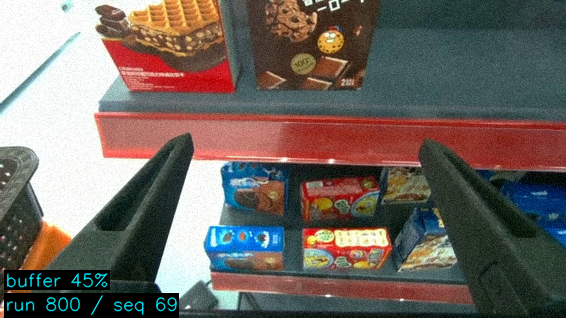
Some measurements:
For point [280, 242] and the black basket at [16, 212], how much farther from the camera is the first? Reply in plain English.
Point [280, 242] sits 8.2 in further back.
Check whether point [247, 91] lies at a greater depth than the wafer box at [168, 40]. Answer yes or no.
Yes
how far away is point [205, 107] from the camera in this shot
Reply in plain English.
Estimated at 9.5 in.
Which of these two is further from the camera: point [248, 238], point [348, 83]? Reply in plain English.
Point [248, 238] is more distant.
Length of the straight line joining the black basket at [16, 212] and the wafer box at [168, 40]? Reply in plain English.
approx 9.0 in
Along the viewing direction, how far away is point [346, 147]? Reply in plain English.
Depth: 9.5 in.
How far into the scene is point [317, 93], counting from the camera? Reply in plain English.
About 9.7 in from the camera.
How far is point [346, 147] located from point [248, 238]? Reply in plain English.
Estimated: 12.1 in.
